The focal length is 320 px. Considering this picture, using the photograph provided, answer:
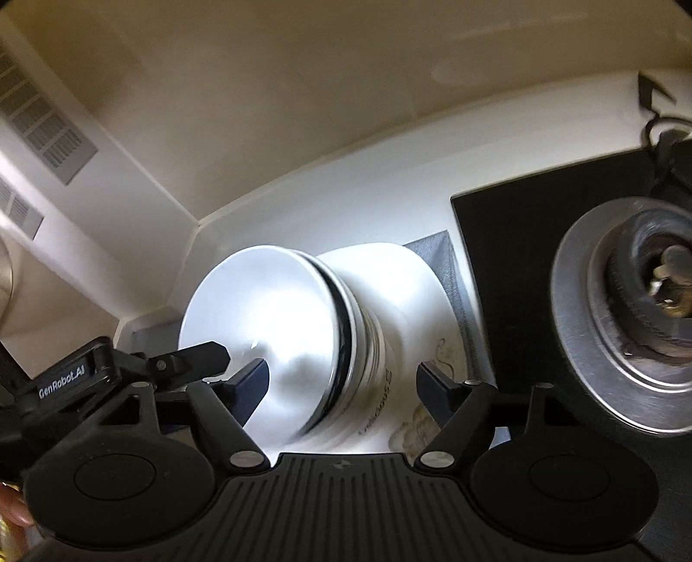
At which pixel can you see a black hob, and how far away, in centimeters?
(510, 260), 24.8 centimeters

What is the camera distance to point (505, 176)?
12.08 inches

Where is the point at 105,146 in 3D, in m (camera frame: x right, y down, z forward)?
(-0.346, -0.207, 0.352)

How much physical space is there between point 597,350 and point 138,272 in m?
0.521

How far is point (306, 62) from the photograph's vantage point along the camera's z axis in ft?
1.009

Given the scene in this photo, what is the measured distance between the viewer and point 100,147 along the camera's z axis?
34.4 cm

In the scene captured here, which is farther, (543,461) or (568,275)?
(568,275)

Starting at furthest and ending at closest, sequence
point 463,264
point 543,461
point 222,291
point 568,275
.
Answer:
point 463,264 > point 568,275 > point 222,291 > point 543,461

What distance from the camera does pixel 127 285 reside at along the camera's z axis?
40.8 centimetres

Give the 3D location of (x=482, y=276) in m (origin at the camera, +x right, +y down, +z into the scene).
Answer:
(0.125, -0.007, 0.255)

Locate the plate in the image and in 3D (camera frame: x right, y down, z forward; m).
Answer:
[411,294], at (0.058, 0.007, 0.246)

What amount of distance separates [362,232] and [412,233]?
0.209ft

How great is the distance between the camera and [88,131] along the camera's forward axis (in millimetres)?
321

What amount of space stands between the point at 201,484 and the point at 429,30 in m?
0.416

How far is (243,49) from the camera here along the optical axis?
0.942 ft

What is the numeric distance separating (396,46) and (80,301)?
592mm

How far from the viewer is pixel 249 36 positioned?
276 mm

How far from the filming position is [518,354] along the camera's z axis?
20.5 cm

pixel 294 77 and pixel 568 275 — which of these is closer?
pixel 568 275

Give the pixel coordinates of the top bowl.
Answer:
(263,329)

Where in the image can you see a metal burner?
(636,329)
